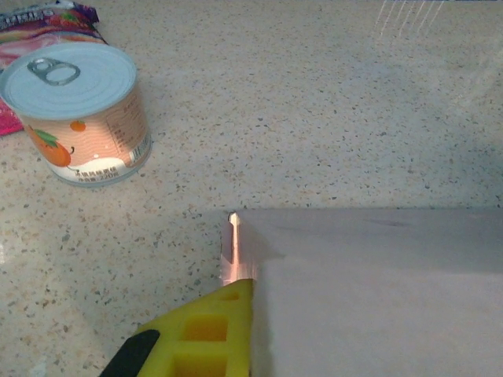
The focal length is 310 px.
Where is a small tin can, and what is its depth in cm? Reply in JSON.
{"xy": [72, 93], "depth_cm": 17.5}
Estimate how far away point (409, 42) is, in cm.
38.2
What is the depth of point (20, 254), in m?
0.176
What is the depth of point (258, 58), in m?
0.328
